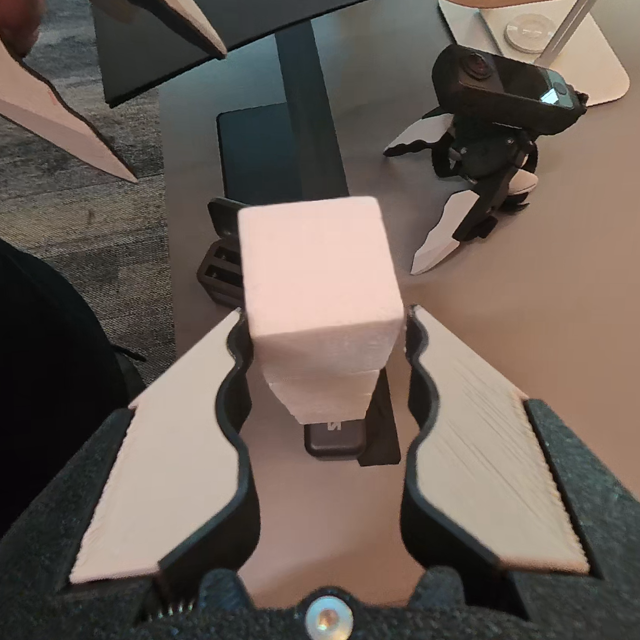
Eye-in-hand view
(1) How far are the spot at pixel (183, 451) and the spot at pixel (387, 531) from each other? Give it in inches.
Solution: 12.2 in
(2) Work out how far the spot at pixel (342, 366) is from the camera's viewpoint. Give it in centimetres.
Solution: 16.1 cm
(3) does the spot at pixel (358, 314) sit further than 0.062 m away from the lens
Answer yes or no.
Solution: yes
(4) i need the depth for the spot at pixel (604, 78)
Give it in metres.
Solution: 0.498 m
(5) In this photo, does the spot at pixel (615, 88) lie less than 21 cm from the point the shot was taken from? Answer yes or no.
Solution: no
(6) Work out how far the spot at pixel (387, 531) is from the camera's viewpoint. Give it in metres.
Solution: 0.335 m
